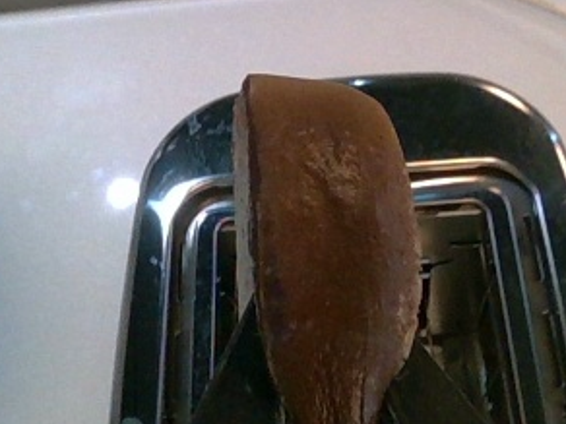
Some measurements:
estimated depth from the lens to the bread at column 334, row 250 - 8.3 centimetres
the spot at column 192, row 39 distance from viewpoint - 54.2 centimetres
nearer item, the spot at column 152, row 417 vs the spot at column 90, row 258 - the spot at column 152, row 417
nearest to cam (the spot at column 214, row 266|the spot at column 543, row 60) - the spot at column 214, row 266
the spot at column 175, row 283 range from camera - 25.5 centimetres
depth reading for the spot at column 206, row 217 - 26.2 centimetres
